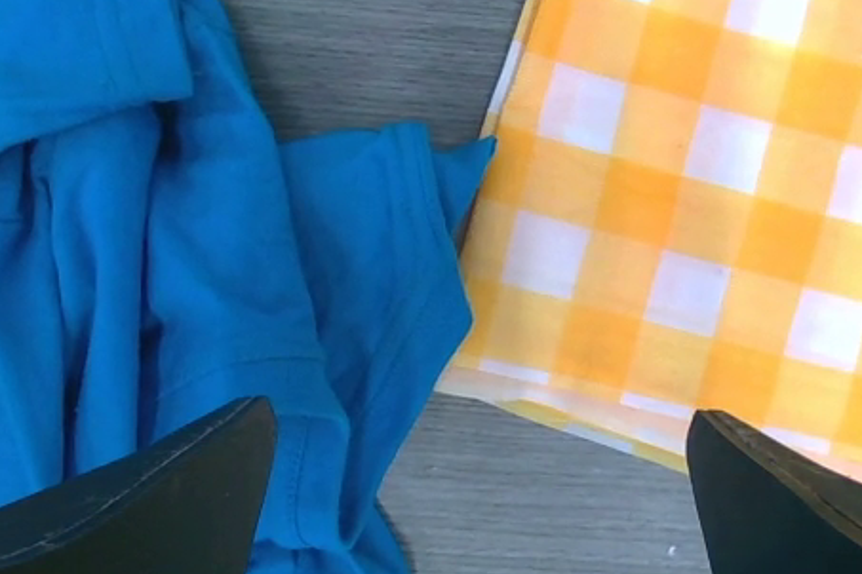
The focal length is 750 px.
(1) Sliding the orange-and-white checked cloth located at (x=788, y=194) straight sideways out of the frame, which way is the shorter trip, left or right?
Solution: right
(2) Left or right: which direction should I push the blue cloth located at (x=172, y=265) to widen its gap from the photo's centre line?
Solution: left
